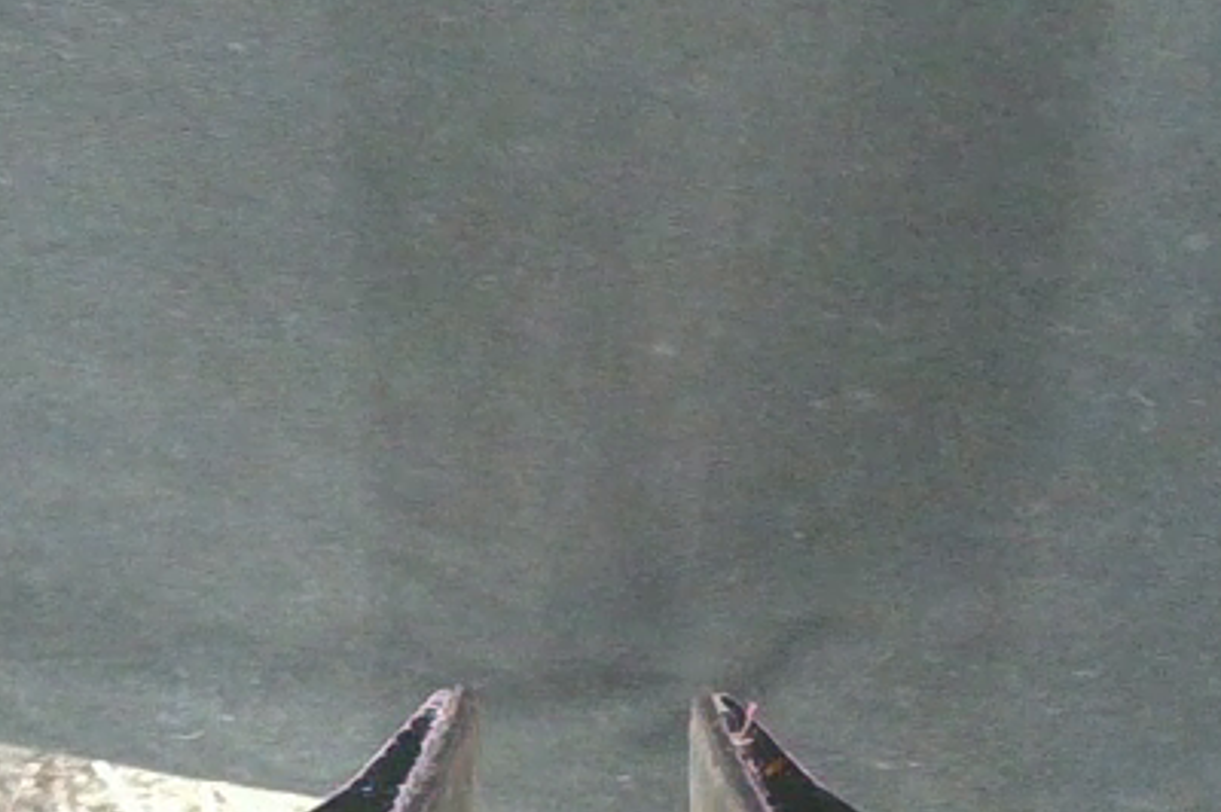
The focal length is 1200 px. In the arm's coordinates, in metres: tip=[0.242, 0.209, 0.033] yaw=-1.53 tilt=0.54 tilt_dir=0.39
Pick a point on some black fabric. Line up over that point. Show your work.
Black fabric: pixel (227, 288)
Spot straight below the gripper: (614, 649)
Gap right in the picture ~ -0.053 m
Gap up in the picture ~ 0.049 m
Picture right, in the arm's axes = (cos(yaw), sin(yaw)) = (cos(-1.53), sin(-1.53)) = (0.041, -0.999)
Picture up, in the arm's axes = (-sin(yaw), cos(yaw)) = (0.999, 0.041)
Move = gap right * picture right + gap up * picture up = -0.053 * (0.041, -0.999) + 0.049 * (0.999, 0.041) = (0.047, 0.055) m
Target = tip + move = (0.242, 0.209) + (0.047, 0.055) = (0.289, 0.264) m
Length of the move = sqrt(0.047**2 + 0.055**2) = 0.072 m
Lined up to begin with (within 0.02 m)? 0.072 >= 0.02, so no
